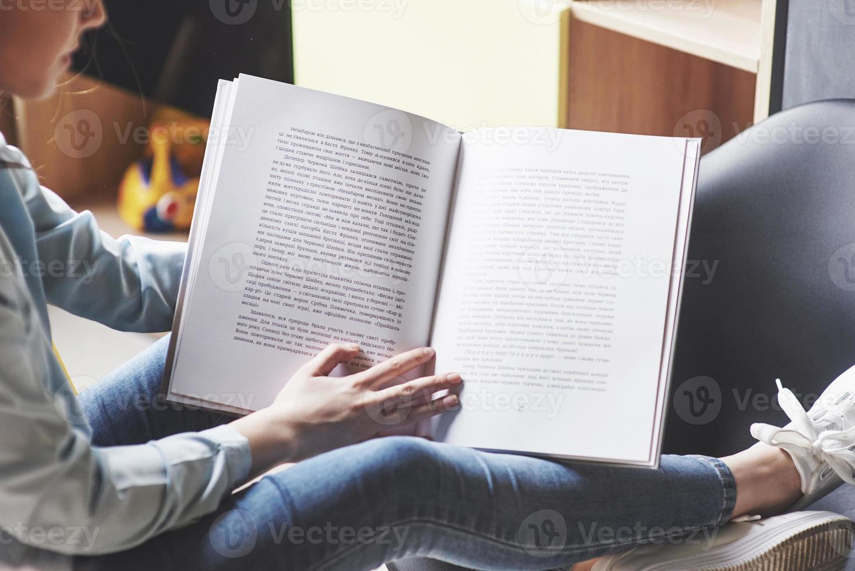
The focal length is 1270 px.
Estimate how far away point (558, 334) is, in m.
0.912
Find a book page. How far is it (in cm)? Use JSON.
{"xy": [311, 242], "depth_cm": 94.1}
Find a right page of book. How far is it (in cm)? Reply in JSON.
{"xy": [562, 291], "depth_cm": 92.1}
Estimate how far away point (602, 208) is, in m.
0.936
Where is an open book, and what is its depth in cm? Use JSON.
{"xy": [437, 267], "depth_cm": 96.2}
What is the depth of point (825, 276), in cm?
103.2
